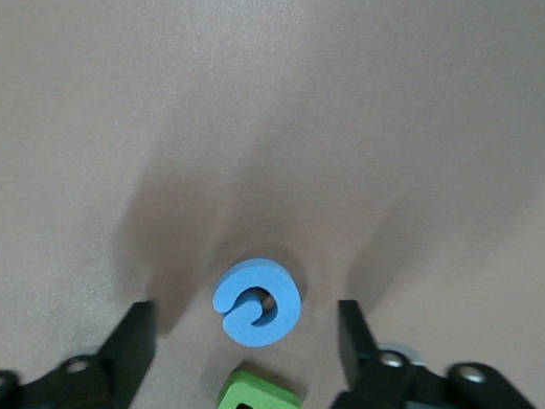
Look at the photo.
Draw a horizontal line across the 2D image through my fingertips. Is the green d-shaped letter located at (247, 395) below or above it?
below
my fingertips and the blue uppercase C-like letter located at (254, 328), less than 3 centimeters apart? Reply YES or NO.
YES
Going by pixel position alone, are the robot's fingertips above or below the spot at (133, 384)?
above
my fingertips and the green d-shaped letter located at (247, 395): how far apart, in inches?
1.1 inches
